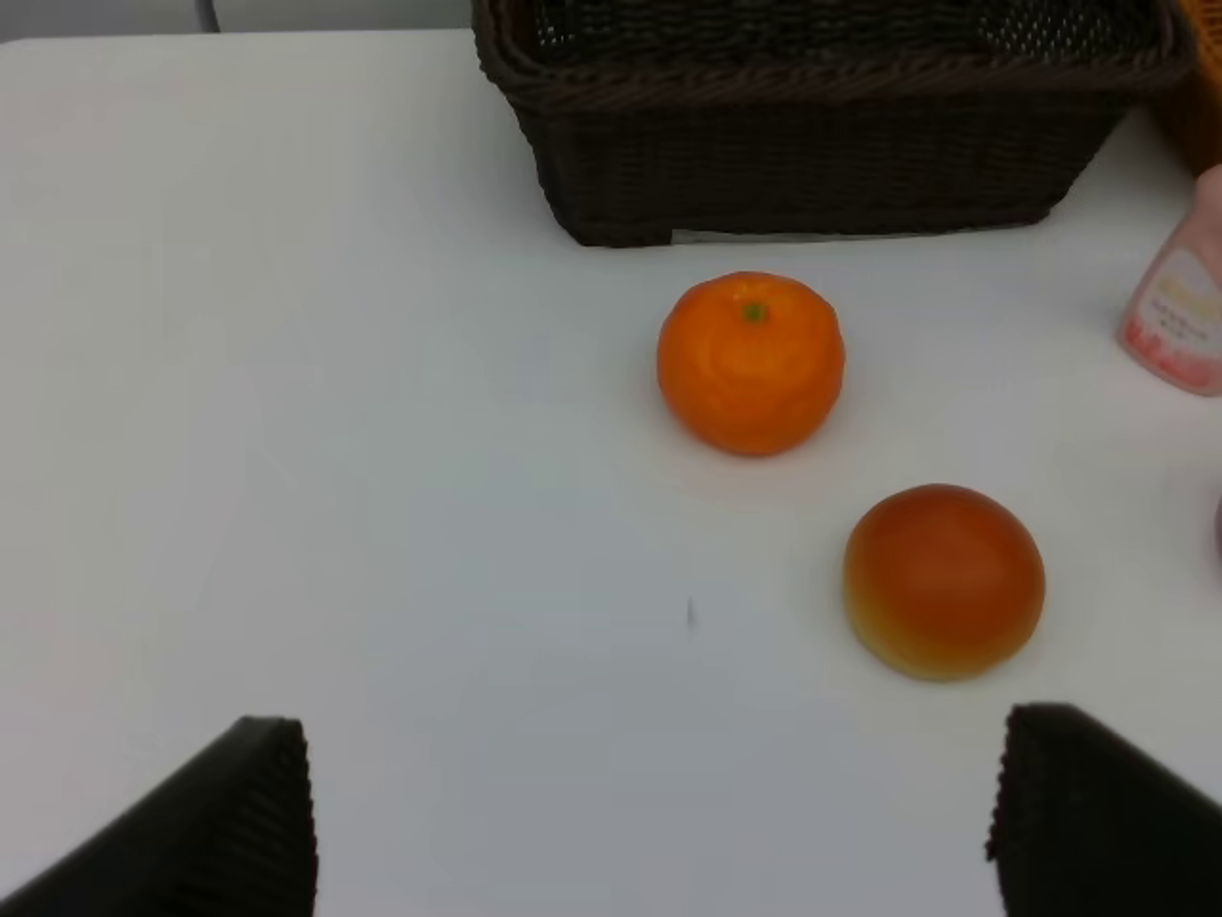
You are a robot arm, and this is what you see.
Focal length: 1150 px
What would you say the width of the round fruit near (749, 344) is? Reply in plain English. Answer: Somewhere near 6.7 centimetres.
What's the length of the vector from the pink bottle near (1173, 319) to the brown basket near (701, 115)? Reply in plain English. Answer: I'd say 19.4 centimetres.
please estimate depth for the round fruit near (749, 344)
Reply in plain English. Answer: I'd say 41.5 centimetres.
